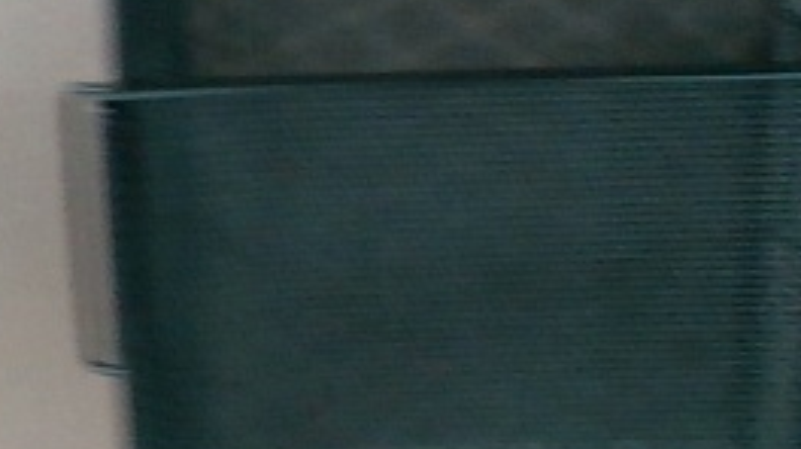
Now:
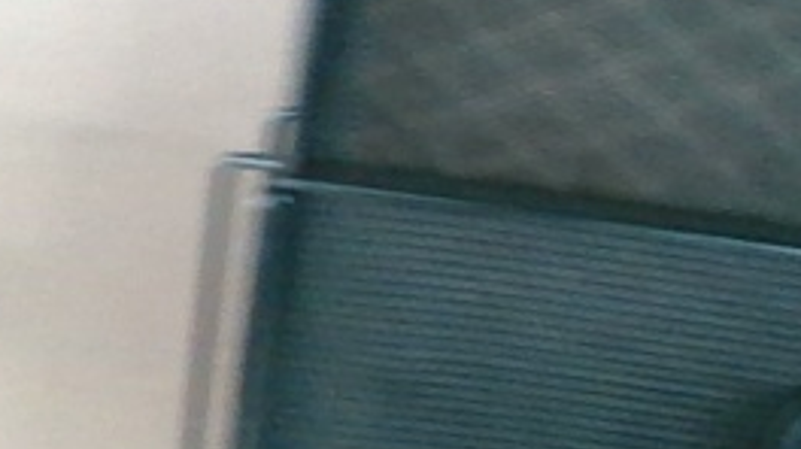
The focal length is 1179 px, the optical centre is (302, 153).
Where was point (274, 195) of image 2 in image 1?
[104, 108]
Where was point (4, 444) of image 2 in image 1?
out of view
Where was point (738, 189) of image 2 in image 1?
[512, 56]
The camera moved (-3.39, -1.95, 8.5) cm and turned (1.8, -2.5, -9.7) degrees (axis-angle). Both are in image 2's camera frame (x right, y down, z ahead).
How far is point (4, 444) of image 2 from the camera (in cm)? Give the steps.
Match in image 1: out of view, so can't triangulate
Estimated depth ~ 42.3 cm
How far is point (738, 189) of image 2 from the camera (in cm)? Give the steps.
Match in image 1: (512, 56)
Lens distortion: small
Without the rotation = (512, 56) rotated by (-1.8, 2.5, 9.7) degrees = (575, 134)
Shift in x = 575 - 738 = -163 px
Pixels from centre = 575 - 302 = 273 px
Depth = (focal length * move right - pixels from centre * move ahead) / shift = (1179 * (-3.39) - 273 * 8.5) / (-163) = (-3996.81 - 2320.5) / (-163) = -6317.31 / (-163) = 38.8 cm
